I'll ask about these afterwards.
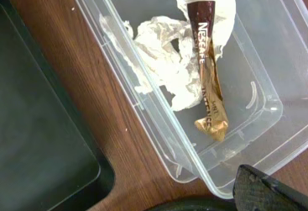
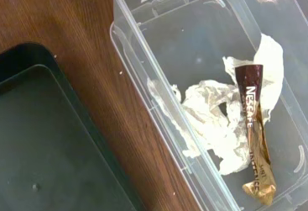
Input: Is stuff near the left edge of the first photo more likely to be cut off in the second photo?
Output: no
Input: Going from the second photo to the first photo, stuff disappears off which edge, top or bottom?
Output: top
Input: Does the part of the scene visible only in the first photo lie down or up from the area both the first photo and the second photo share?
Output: down
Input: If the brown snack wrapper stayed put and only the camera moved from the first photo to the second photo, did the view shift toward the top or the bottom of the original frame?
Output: the top
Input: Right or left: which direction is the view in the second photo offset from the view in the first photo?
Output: left
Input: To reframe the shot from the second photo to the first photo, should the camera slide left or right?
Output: right
